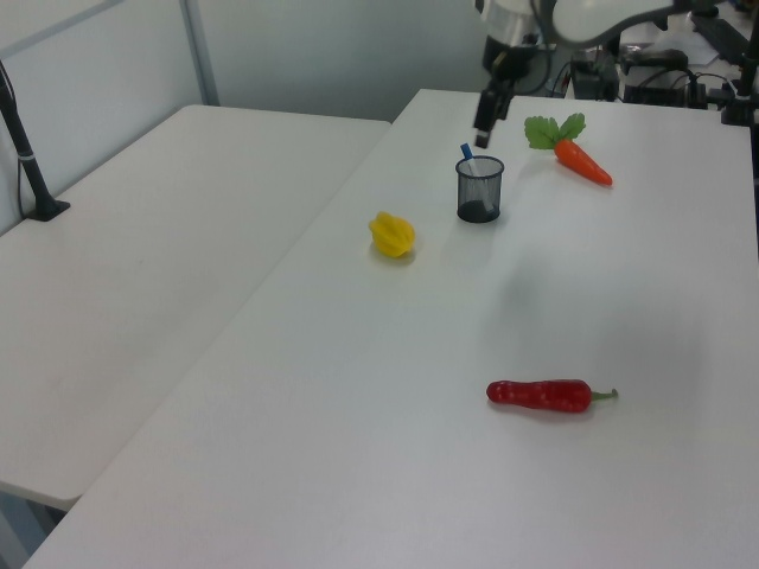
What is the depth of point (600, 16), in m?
0.85
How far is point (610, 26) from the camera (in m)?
0.86
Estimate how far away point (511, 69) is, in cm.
103.1
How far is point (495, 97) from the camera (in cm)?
103.4
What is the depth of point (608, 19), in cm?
84.9
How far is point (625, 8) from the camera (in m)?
0.84
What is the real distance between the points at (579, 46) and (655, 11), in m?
0.10
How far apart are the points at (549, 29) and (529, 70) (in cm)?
15.0
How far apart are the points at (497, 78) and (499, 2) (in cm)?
10.8
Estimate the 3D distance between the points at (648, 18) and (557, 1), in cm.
10.6
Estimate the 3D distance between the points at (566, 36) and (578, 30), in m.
0.02
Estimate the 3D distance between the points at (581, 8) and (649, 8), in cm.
7.6
